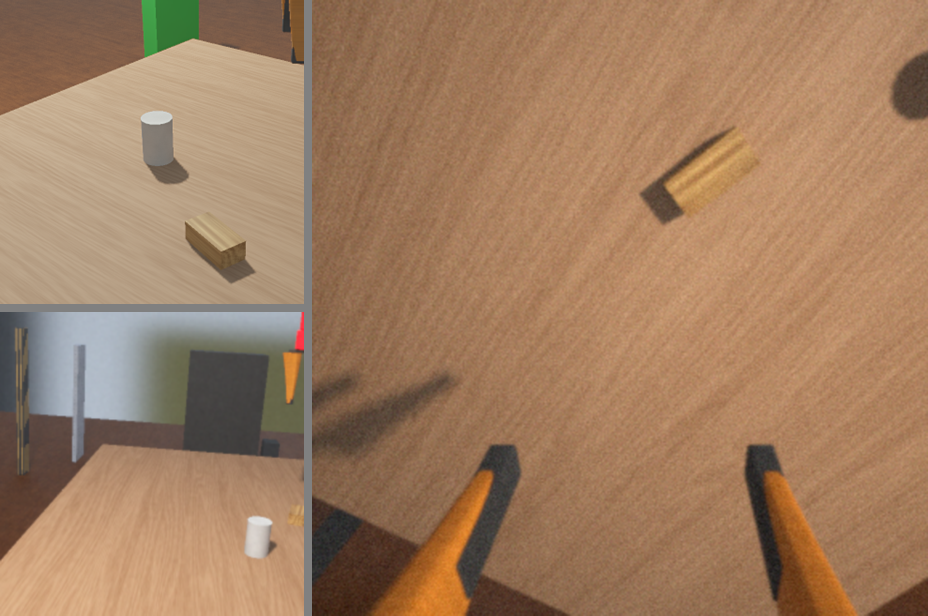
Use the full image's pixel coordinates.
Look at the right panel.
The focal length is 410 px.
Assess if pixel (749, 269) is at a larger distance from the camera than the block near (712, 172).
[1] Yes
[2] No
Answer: [1] Yes
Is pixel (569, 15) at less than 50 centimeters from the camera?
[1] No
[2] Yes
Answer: [2] Yes
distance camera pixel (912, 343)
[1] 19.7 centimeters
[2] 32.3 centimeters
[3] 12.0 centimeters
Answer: [2] 32.3 centimeters
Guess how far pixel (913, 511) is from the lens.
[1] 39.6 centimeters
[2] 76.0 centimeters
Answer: [1] 39.6 centimeters
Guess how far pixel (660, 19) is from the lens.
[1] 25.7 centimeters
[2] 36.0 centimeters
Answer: [1] 25.7 centimeters
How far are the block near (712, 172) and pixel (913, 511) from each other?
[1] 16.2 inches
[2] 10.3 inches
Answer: [1] 16.2 inches
